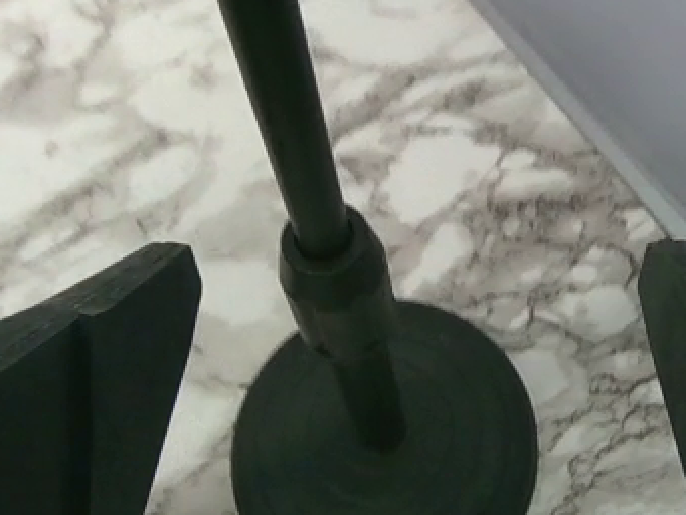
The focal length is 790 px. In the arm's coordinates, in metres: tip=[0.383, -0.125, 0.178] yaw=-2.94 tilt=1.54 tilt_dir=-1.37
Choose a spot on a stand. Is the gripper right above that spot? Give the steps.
Stand: at (385, 457)
Spot straight below the gripper: (448, 490)
Offset right in the image ≈ -0.022 m
Offset up in the image ≈ 0.011 m
Image right, in the arm's axes = (cos(yaw), sin(yaw)) = (cos(-2.94), sin(-2.94)) = (-0.980, -0.200)
Image up, in the arm's axes = (-sin(yaw), cos(yaw)) = (0.200, -0.980)
Move = offset right × image right + offset up × image up = -0.022 × (-0.980, -0.200) + 0.011 × (0.200, -0.980) = (0.024, -0.006) m
Target = tip + move = (0.383, -0.125) + (0.024, -0.006) = (0.407, -0.131) m
Length of the move = √(0.024² + (-0.006)²) = 0.025 m
Lined up (within 0.02 m)? 0.025 ≥ 0.02, so no
